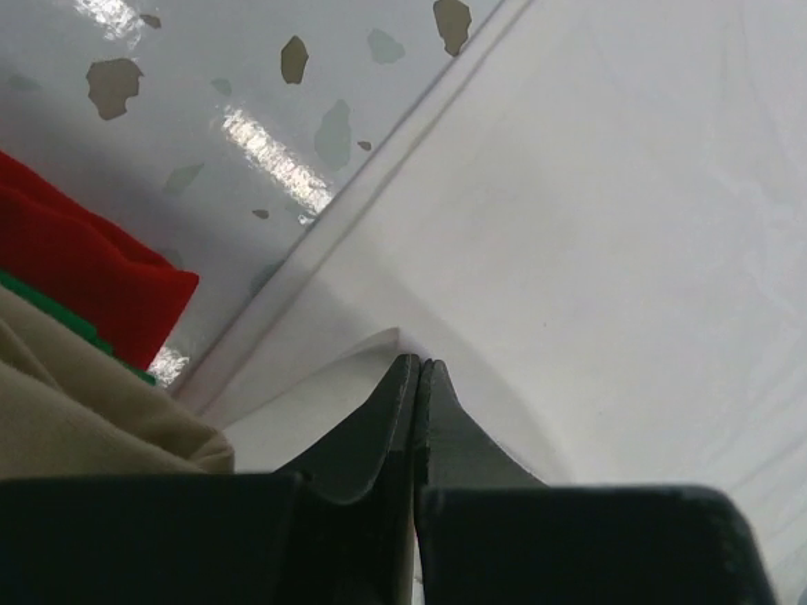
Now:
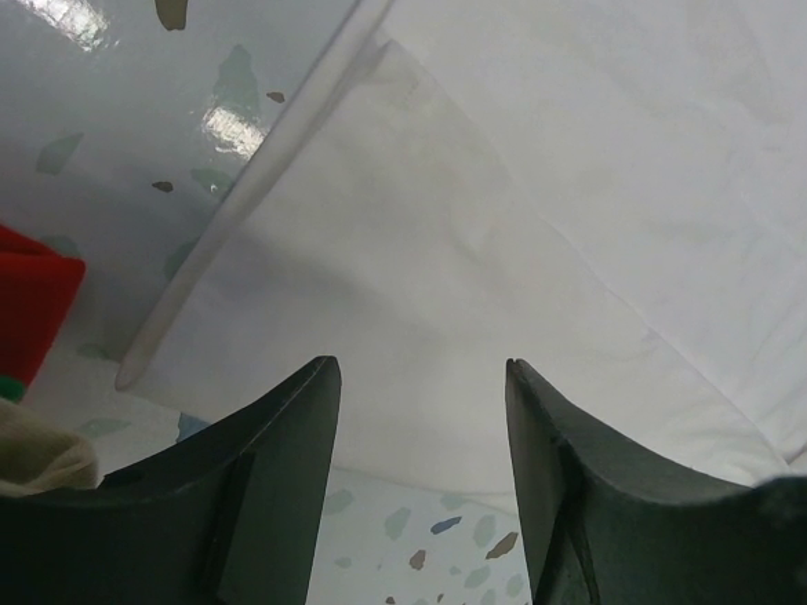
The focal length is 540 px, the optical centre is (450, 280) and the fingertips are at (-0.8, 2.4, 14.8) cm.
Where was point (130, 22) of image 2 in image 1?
[257, 75]
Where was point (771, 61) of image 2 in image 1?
[787, 147]
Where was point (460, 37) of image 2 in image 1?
[524, 109]
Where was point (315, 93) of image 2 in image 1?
[399, 145]
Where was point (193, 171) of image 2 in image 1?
[287, 203]
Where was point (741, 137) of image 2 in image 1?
[753, 212]
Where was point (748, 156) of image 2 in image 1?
[757, 231]
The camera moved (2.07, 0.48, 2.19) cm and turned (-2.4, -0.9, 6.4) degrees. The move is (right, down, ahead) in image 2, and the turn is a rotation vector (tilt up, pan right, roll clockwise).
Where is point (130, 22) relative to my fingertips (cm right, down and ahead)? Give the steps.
Match in image 1: (257, 75)
Lens distortion: small
Corrected for the turn = (257, 75) rotated by (2.4, 0.9, -6.4) degrees = (240, 73)
Shift in x = 240 - 130 = 110 px
Pixels from centre = 240 - 450 = -210 px
Depth = (focal length * move right - pixels from centre * move ahead) / shift = (540 * 2.07 - (-210) * 2.19) / 110 = (1117.8 - (-459.9)) / 110 = 1577.7 / 110 = 14.3 cm
Right of the camera ≈ -8.6 cm
Down from the camera ≈ -7.0 cm
From the fingertips = (right, down, depth) - fingertips = (-8.6, -7.0, 14.3) - (-0.8, 2.4, 14.8) = (-7.8, -9.4, -0.5) cm
If I closed now, would that point be between the fingertips? no
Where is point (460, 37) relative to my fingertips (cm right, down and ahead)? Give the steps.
Match in image 1: (524, 109)
Lens distortion: small
Corrected for the turn = (524, 109) rotated by (2.4, 0.9, -6.4) degrees = (513, 76)
Shift in x = 513 - 460 = 53 px
Pixels from centre = 513 - 450 = 63 px
Depth = (focal length * move right - pixels from centre * move ahead) / shift = (540 * 2.07 - 63 * 2.19) / 53 = (1117.8 - 137.97) / 53 = 979.83 / 53 = 18.5 cm
Right of the camera = (x - centre x) * depth / focal length = (460 - 450) * 18.5 / 540 = 0.3 cm
Down from the camera = (y - centre y) * depth / focal length = (37 - 280) * 18.5 / 540 = -8.3 cm
From the fingertips = (right, down, depth) - fingertips = (0.3, -8.3, 18.5) - (-0.8, 2.4, 14.8) = (1.1, -10.7, 3.7) cm
If I closed now, would that point be between the fingertips? no
